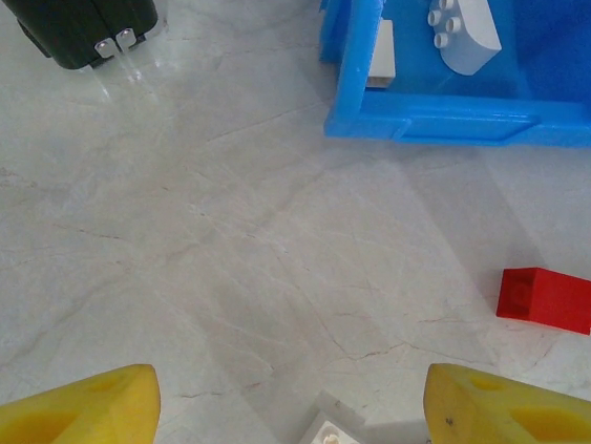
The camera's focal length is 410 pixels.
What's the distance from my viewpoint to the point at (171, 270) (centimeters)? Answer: 24.4 centimeters.
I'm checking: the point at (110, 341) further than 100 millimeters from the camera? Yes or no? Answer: Yes.
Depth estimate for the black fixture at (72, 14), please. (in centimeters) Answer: 19.7 centimeters.
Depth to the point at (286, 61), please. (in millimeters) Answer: 272 millimeters.
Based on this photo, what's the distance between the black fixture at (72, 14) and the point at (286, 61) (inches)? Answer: 5.0 inches.
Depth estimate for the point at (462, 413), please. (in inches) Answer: 2.9 inches.
